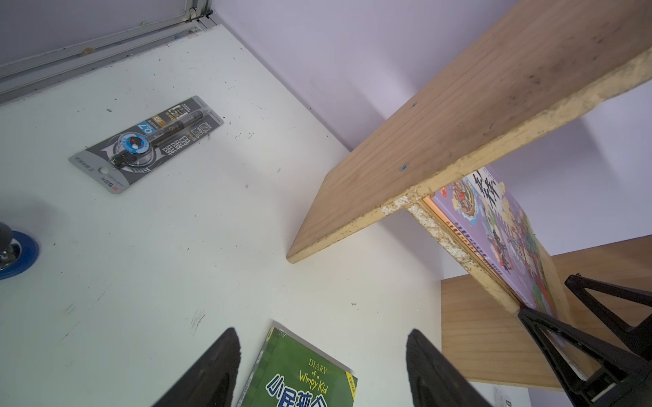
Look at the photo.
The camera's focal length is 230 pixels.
### i need the depth for the purple book at x=474, y=205
23.9 cm

### Please say distance from gripper finger tip until the green cartoon book at x=295, y=378.
23.6 cm

### State whether the purple book at x=474, y=205 appears left or right of the gripper.
right

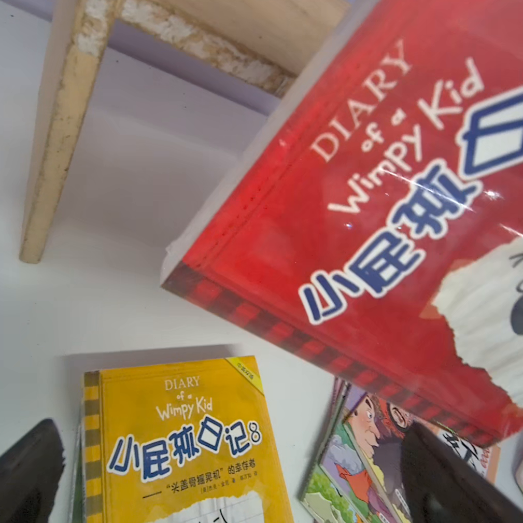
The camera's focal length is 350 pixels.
### i need the depth for the yellow-spined book
23.9 cm

### State whether the yellow-spined book appears left or right of the gripper.
left

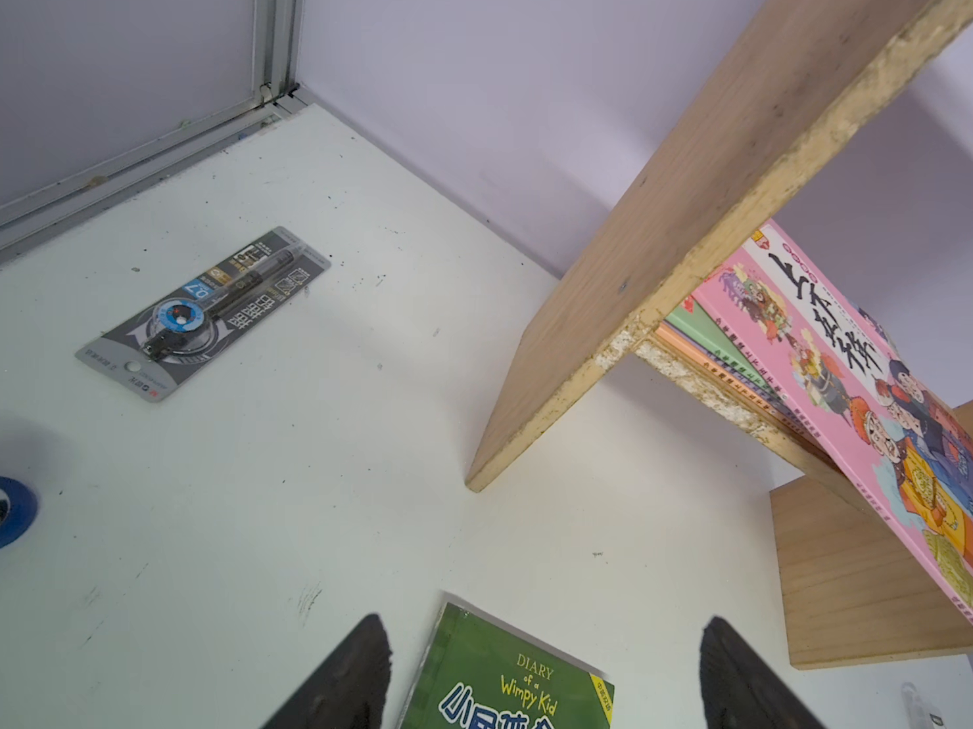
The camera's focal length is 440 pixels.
### i need the depth for the pink cartoon book at x=820, y=350
27.6 cm

### State whether the green book at x=504, y=703 appears left or right of the gripper.
left

